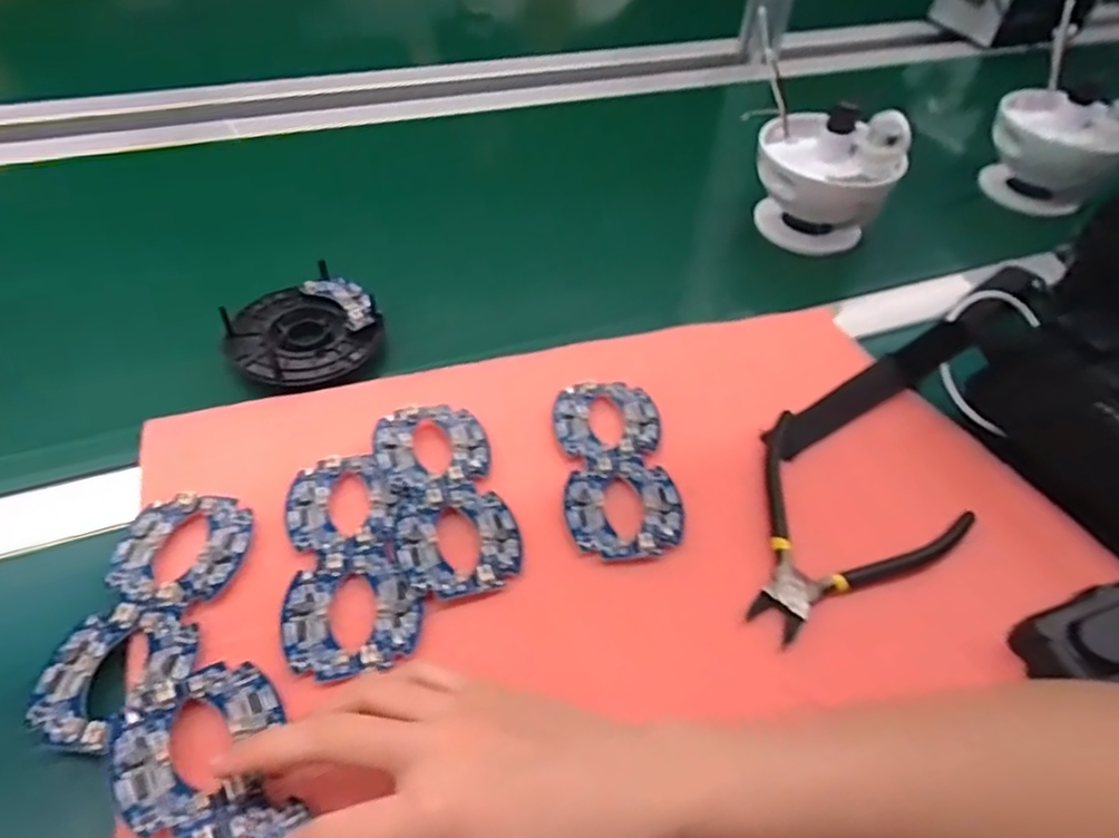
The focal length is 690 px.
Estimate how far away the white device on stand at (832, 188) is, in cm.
61.7
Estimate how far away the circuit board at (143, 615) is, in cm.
33.1
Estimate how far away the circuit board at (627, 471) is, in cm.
41.2
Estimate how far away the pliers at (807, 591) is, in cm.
38.4
